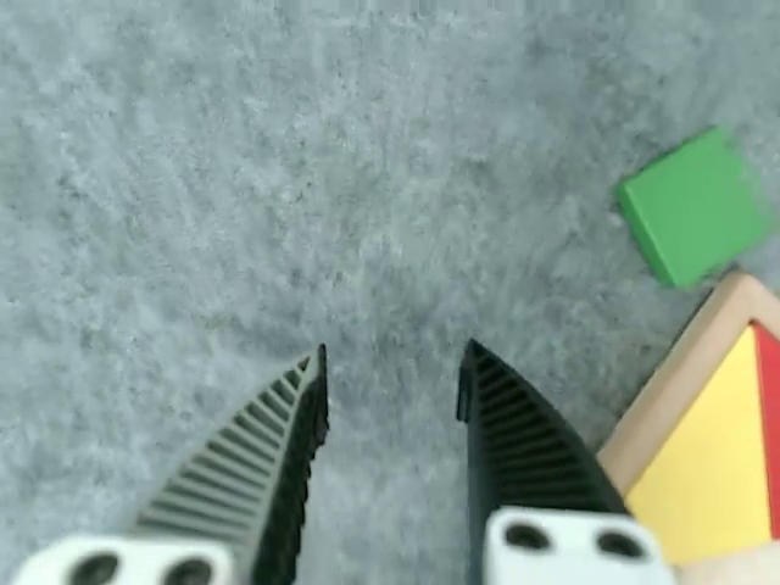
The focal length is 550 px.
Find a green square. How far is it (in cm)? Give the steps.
Pixel: (695, 207)
Edges: (638, 245), (753, 173)
Size in the image = √((753 - 638)² + (245 - 173)²) = 136 px
True size ≈ 3.9 cm
Distance from the camera = focal length × true size / size in the image = 550 × 3.9 / 136 = 15.8 cm
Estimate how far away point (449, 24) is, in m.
0.15
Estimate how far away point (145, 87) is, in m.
0.14
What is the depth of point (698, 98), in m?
0.15
